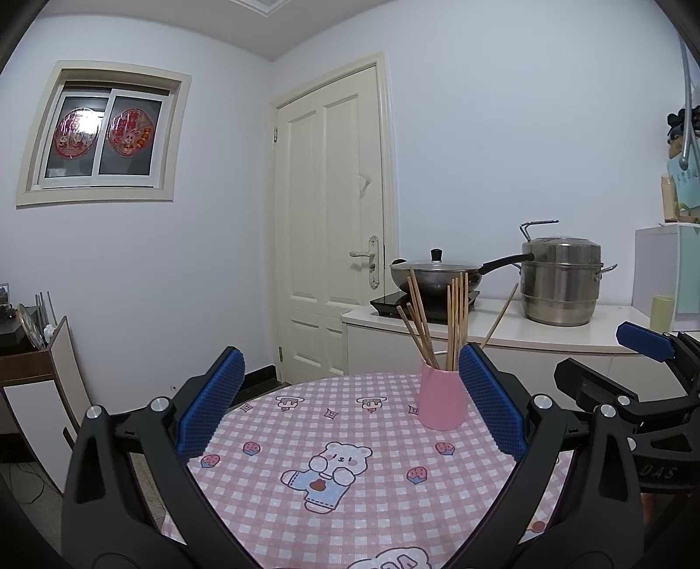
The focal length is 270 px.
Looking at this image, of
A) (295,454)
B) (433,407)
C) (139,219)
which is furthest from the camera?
(139,219)

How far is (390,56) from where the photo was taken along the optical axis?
1.13 metres

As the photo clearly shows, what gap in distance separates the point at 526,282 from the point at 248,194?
164.5 cm

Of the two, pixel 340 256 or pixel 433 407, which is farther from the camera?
pixel 340 256

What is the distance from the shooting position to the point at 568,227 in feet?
2.57

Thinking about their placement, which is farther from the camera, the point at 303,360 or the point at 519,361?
the point at 303,360

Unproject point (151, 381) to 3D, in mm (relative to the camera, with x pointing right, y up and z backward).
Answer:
(-1150, -635, -1138)

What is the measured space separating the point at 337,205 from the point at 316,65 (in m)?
1.05

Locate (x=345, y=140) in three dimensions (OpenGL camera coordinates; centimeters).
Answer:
(-3.7, 70.6, -135.5)

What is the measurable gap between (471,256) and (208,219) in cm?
144.3

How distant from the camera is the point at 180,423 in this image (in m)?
0.06

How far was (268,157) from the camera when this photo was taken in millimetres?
1710

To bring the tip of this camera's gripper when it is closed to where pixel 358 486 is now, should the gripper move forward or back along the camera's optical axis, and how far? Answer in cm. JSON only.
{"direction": "forward", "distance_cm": 11.8}

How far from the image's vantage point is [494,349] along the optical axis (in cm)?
55.8

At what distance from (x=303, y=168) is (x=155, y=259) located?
1.03 meters

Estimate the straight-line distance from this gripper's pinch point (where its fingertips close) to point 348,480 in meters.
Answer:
0.26

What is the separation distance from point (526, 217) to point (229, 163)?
1.68 meters

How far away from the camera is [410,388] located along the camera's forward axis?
0.49 meters

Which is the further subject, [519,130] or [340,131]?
[340,131]

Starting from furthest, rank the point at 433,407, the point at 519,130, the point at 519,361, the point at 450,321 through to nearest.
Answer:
1. the point at 519,130
2. the point at 519,361
3. the point at 450,321
4. the point at 433,407

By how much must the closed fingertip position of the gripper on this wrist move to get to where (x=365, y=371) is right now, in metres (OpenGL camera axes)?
(0.040, -0.273, -0.655)

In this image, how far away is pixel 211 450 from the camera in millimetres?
286

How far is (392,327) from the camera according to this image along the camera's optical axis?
721mm

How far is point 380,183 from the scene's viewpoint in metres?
1.25

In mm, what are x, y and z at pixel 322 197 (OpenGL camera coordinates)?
(-165, 410, -1477)

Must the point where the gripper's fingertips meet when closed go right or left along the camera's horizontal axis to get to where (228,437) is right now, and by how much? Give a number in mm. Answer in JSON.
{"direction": "left", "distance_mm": 189}

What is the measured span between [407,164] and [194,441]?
4.158 feet
